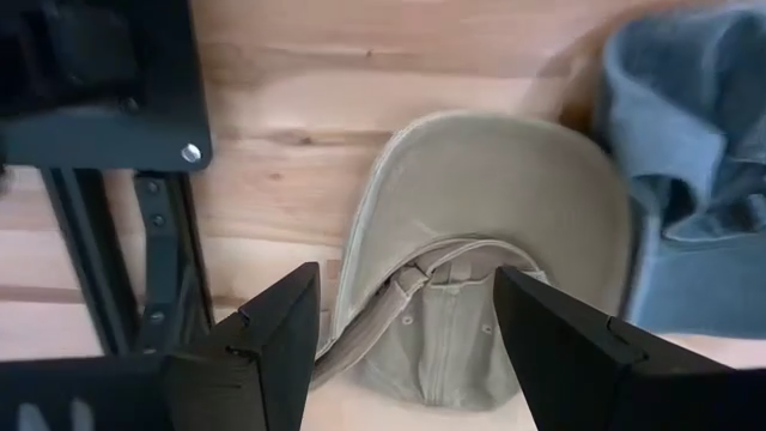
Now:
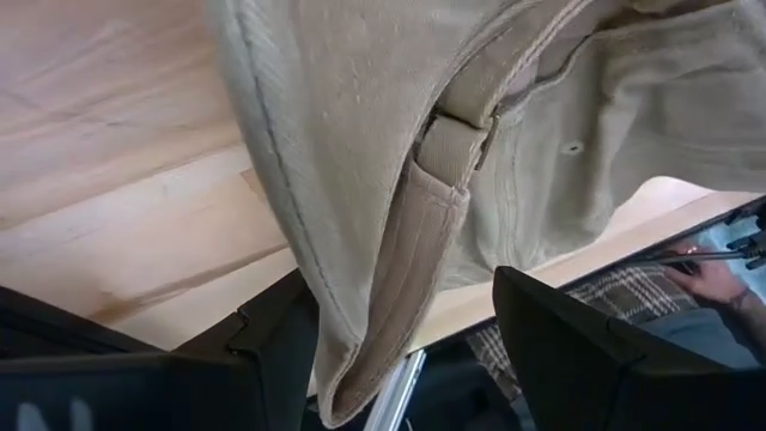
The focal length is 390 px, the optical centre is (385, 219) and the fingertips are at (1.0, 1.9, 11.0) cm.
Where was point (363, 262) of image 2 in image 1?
[356, 295]
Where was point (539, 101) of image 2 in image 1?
[469, 289]
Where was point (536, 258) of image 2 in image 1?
[454, 400]
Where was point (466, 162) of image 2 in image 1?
[414, 284]
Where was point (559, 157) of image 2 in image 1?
[479, 331]
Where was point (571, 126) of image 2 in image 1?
[487, 314]
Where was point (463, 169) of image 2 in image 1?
[412, 286]
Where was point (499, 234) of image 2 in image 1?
[433, 361]
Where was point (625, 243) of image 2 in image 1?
out of view
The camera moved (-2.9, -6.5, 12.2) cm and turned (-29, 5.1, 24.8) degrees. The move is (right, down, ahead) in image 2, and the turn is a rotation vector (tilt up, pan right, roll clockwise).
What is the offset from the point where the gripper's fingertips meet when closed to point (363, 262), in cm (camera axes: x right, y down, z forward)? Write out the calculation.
Same point in image 1: (356, 295)
Lens distortion: small
Without the rotation = (356, 295) rotated by (29, -5.1, -24.8) degrees = (312, 112)
Parallax in y = 112 - 262 = -150 px
Pixels from centre = 112 - 219 = -107 px
Depth = (focal length * move down - pixels from centre * move ahead) / parallax = (390 * (-6.5) - (-107) * 12.2) / (-150) = (-2535 - (-1305.4)) / (-150) = -1229.6 / (-150) = 8.2 cm
Right of the camera = (x - centre x) * depth / focal length = (363 - 385) * 8.2 / 390 = -0.5 cm
Down from the camera = (y - centre y) * depth / focal length = (262 - 219) * 8.2 / 390 = 0.9 cm
From the fingertips = (right, down, depth) - fingertips = (-0.5, 0.9, 8.2) - (1.0, 1.9, 11.0) = (-1.5, -1.0, -2.8) cm
Between the fingers? no
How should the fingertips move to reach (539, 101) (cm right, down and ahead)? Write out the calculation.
Same point in image 1: (469, 289)
Lens distortion: small
Without the rotation = (469, 289) rotated by (29, -5.1, -24.8) degrees = (416, 56)
Parallax in x = 416 - 539 = -123 px
Pixels from centre = 416 - 385 = 31 px
Depth = (focal length * move right - pixels from centre * move ahead) / parallax = (390 * (-2.9) - 31 * 12.2) / (-123) = (-1131 - 378.2) / (-123) = -1509.2 / (-123) = 12.3 cm
Right of the camera = (x - centre x) * depth / focal length = (539 - 385) * 12.3 / 390 = 4.9 cm
Down from the camera = (y - centre y) * depth / focal length = (101 - 219) * 12.3 / 390 = -3.7 cm
From the fingertips = (right, down, depth) - fingertips = (4.9, -3.7, 12.3) - (1.0, 1.9, 11.0) = (3.9, -5.6, 1.3) cm
Between the fingers? no
